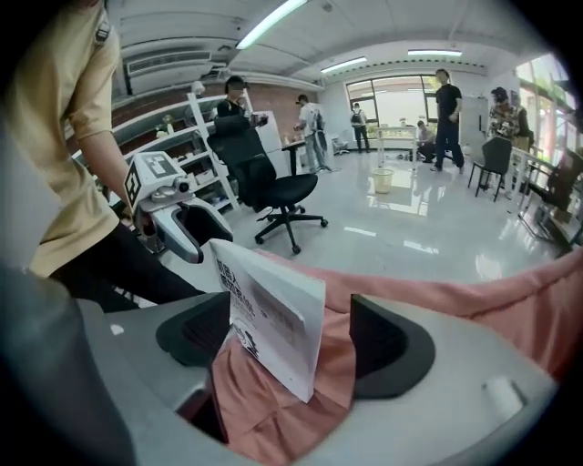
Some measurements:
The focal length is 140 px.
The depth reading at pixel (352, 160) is 312.5 cm.
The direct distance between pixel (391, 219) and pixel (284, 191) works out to 95.0 cm.
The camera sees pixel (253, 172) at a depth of 108.2 cm.
